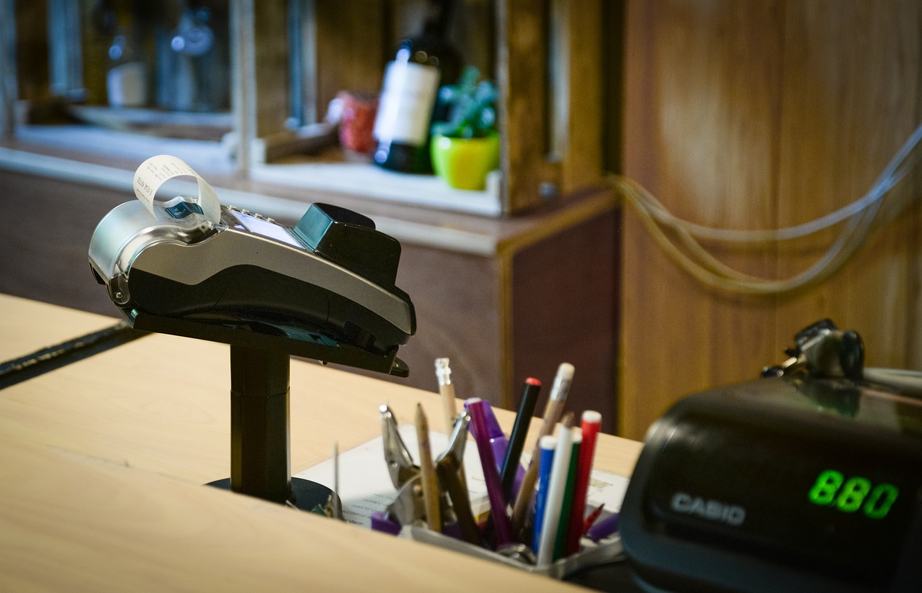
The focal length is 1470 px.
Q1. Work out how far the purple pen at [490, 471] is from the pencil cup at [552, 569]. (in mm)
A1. About 75 mm, straight-line.

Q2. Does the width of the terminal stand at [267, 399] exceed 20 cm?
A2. No

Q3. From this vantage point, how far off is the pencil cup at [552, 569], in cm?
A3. I'd say 80.7 cm.

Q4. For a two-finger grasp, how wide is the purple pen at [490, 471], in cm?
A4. Close to 0.9 cm.

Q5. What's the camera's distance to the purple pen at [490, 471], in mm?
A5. The purple pen at [490, 471] sits about 854 mm away.

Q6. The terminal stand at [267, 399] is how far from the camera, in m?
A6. 0.865 m.

